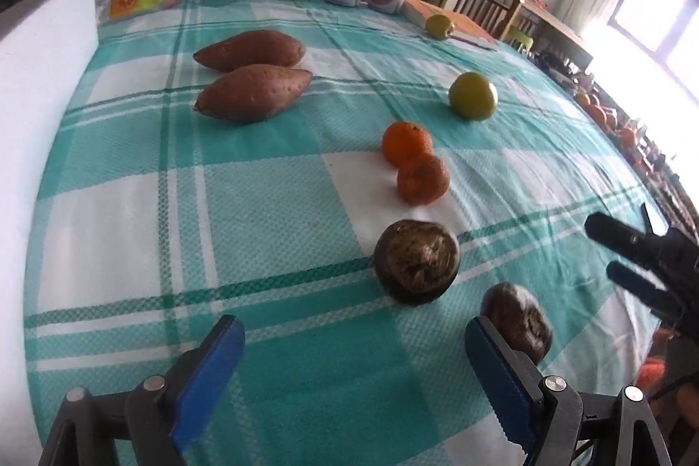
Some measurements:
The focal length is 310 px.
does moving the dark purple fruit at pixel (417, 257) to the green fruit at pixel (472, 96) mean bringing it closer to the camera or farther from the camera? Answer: farther
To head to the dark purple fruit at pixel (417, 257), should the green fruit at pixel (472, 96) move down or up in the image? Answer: down
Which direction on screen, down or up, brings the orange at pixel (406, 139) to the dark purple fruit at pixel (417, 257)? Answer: down
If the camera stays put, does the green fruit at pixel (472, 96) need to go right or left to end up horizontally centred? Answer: left
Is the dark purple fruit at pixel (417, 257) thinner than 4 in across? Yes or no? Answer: yes
